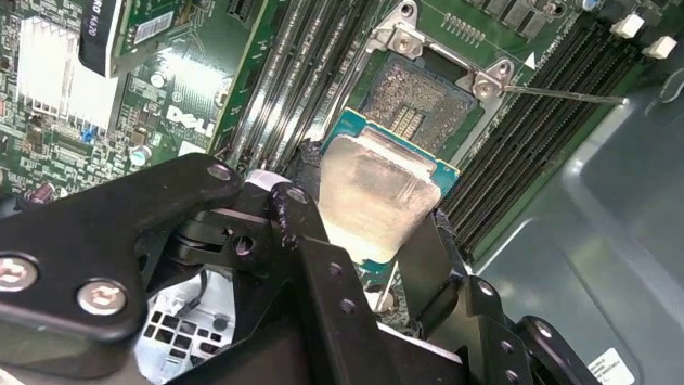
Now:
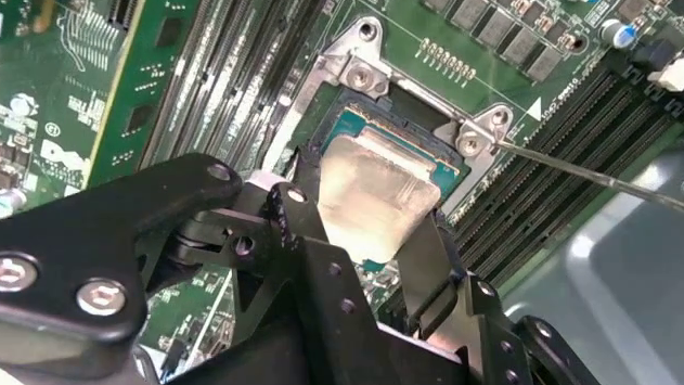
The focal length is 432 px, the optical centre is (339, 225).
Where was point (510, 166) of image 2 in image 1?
[514, 106]
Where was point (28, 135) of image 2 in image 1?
[159, 102]
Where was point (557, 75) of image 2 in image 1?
[545, 34]
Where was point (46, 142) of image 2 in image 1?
[171, 107]
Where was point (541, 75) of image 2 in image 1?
[533, 34]
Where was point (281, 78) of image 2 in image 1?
[346, 48]
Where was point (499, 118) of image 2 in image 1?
[504, 69]
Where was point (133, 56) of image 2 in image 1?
[258, 33]
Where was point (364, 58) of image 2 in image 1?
[405, 29]
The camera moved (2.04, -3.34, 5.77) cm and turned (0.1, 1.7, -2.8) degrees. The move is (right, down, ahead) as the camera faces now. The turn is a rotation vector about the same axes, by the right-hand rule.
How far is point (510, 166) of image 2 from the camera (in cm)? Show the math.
Same point in image 1: (514, 106)
Lens distortion: small
Corrected for the turn = (514, 106) rotated by (-0.1, -1.7, 2.8) degrees = (505, 116)
Parallax in y = 116 - 166 = -50 px
Pixels from centre = 116 - 225 = -109 px
Depth = (focal length * move down - pixels from centre * move ahead) / parallax = (432 * (-3.34) - (-109) * 5.77) / (-50) = (-1442.88 - (-628.93)) / (-50) = -813.95 / (-50) = 16.3 cm
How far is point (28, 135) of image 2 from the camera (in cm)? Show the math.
Same point in image 1: (159, 102)
Lens distortion: small
Corrected for the turn = (159, 102) rotated by (-0.1, -1.7, 2.8) degrees = (150, 92)
Parallax in x = 150 - 28 = 122 px
Pixels from centre = 150 - 339 = -189 px
Depth = (focal length * move right - pixels from centre * move ahead) / parallax = (432 * 2.04 - (-189) * 5.77) / 122 = (881.28 - (-1090.53)) / 122 = 1971.81 / 122 = 16.2 cm
